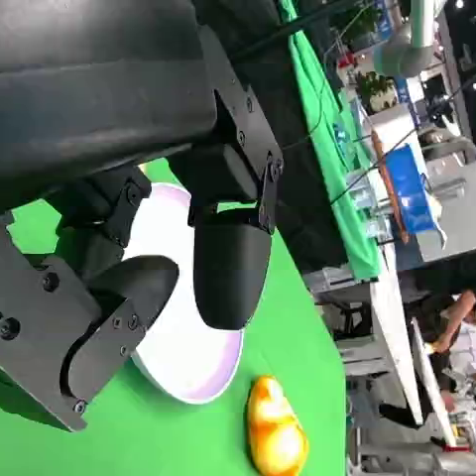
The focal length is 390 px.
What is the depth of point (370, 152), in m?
1.321
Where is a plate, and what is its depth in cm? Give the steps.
Position in the image: (189, 357)
Edges: (176, 187), (191, 403)
Apparent span = √((191 - 176)² + (403 - 187)²) = 217 px
True span ≈ 19.0 cm
Distance from the camera = focal length × true span / apparent span = 390 × 19.0 / 217 = 34.1 cm
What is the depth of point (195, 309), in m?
0.380
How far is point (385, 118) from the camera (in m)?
1.893
